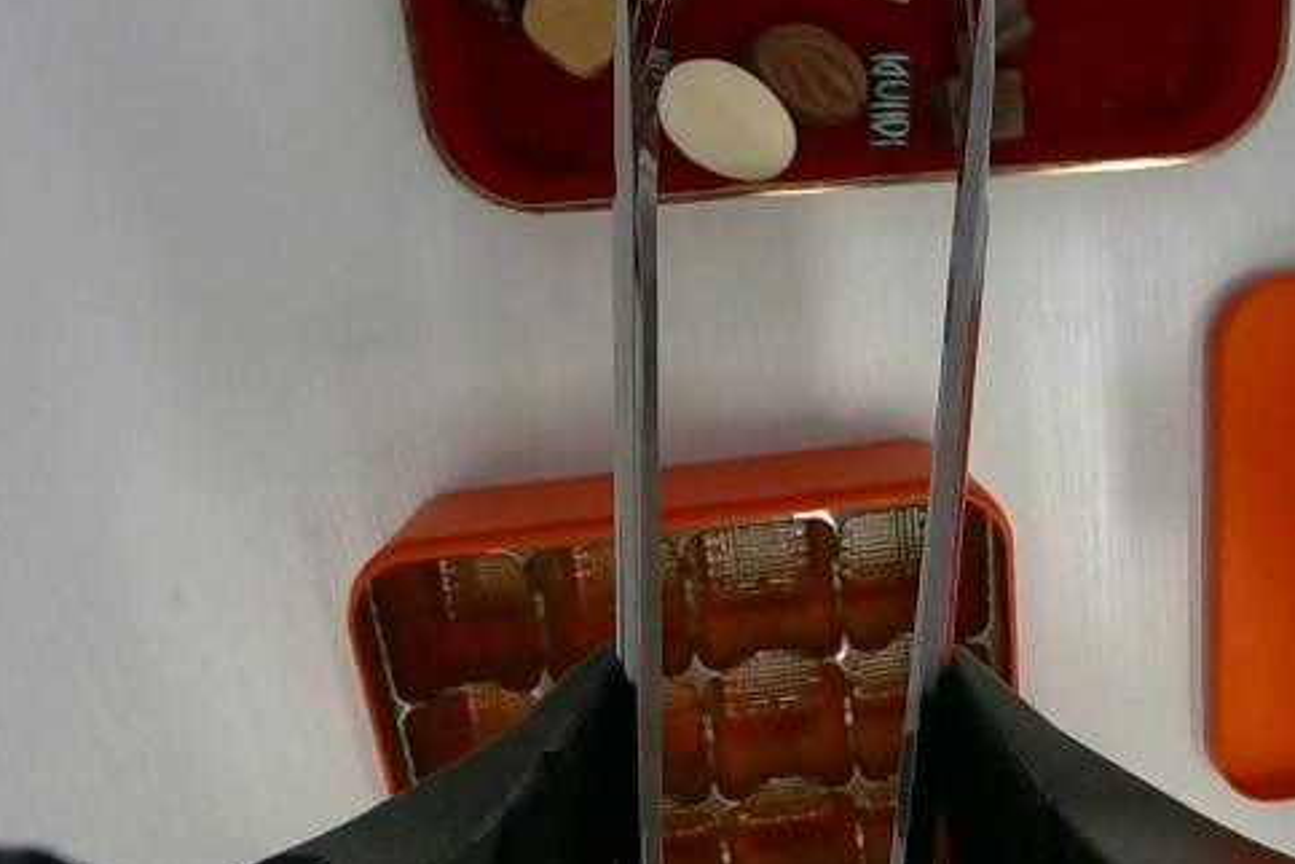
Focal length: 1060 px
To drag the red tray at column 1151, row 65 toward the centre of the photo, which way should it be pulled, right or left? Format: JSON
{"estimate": "left"}

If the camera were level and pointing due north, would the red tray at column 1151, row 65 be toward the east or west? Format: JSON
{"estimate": "east"}

